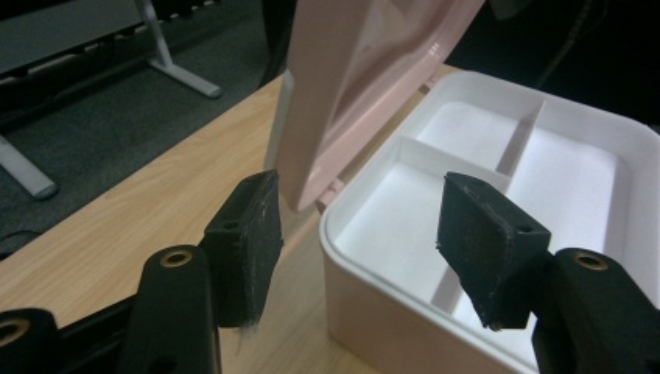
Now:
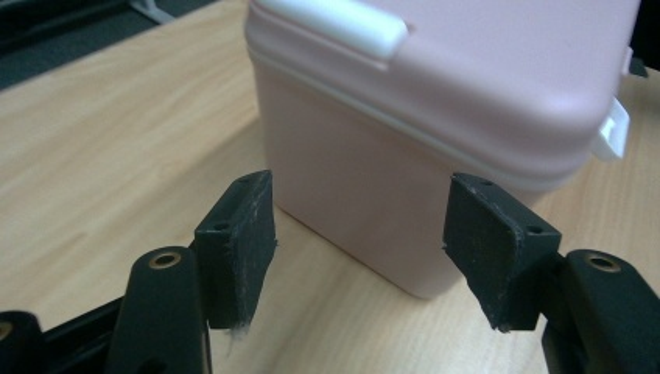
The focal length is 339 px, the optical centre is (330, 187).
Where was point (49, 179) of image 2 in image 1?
hidden
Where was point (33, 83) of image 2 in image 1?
[89, 207]
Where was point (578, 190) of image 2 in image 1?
hidden
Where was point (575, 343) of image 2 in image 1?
on the gripper
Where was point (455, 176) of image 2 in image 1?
on the gripper
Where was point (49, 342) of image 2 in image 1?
on the gripper
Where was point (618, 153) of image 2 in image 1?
out of view
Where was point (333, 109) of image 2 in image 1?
[414, 317]
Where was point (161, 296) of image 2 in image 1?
on the gripper
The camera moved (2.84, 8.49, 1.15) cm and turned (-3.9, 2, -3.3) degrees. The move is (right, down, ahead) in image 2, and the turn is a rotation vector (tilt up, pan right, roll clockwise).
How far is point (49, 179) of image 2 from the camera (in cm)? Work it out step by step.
Same point in image 1: hidden, so can't triangulate
Depth ~ 25.9 cm
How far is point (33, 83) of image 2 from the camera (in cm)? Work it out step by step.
Same point in image 1: (89, 207)
Lens distortion: small
Without the rotation = (89, 207) rotated by (3.9, -2, 3.3) degrees = (71, 170)
Parallax in y = 170 - 83 = 87 px
Pixels from centre = 170 - 187 = -17 px
Depth = (focal length * move down - pixels from centre * move ahead) / parallax = (339 * 8.49 - (-17) * 1.15) / 87 = (2878.11 - (-19.55)) / 87 = 2897.66 / 87 = 33.3 cm
